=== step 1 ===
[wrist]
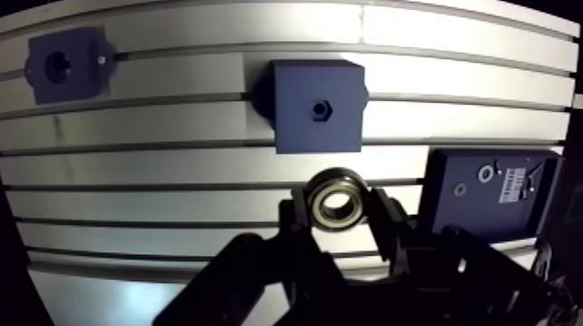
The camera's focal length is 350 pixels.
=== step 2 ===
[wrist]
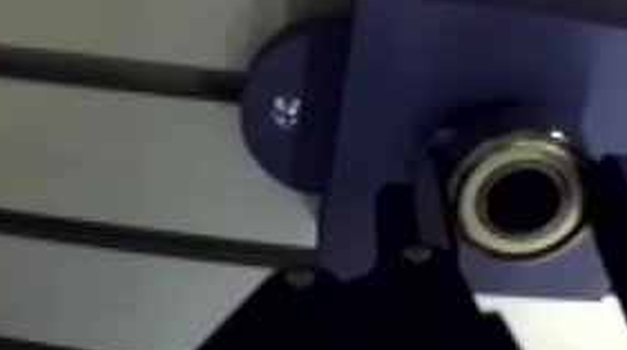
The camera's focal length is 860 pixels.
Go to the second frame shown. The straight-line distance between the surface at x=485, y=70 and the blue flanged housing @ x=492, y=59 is 0.3 cm.
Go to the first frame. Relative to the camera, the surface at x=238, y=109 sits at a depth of 35.2 cm.
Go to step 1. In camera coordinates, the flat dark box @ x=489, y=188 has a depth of 40.3 cm.
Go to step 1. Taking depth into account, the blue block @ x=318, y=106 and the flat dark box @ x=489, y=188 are 27.1 cm apart.
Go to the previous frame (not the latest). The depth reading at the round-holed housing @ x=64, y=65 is 31.1 cm.
